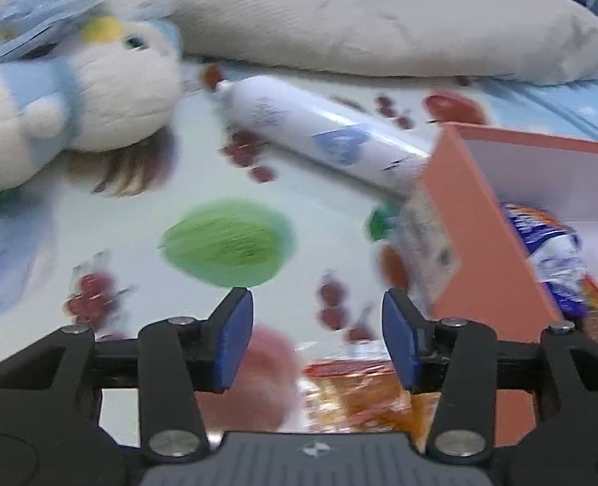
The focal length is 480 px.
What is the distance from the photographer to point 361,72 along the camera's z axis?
55.5 cm

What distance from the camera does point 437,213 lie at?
0.370 meters

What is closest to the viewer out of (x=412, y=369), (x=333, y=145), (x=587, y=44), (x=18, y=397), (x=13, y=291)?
(x=18, y=397)

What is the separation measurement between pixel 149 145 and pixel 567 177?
413 mm

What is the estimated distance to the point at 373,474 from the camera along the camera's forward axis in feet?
0.187

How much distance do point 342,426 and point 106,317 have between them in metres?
0.174

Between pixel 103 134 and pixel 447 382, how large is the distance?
1.154ft

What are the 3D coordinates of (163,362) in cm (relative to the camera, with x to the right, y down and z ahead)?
(-2.5, 2.3, 8.6)

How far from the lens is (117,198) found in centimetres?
37.9

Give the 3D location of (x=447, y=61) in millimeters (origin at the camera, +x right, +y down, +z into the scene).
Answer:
(193, -232, 575)

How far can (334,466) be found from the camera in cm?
5.9

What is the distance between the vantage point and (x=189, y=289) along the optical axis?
346mm

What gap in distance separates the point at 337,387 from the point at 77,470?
28.1cm

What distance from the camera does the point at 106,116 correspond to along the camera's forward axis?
34.8 cm

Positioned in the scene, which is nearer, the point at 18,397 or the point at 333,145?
the point at 18,397

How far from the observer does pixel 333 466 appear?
0.193ft

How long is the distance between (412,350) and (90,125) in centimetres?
32.8

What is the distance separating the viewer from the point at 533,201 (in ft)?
1.489

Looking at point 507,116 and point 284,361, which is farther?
point 507,116

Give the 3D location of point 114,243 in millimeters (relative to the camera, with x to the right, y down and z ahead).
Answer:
(-141, 3, 354)

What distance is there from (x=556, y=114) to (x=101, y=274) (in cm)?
67.1

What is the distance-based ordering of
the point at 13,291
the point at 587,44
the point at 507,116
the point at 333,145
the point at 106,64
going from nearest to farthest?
the point at 13,291 < the point at 106,64 < the point at 333,145 < the point at 507,116 < the point at 587,44

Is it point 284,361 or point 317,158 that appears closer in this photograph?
point 284,361
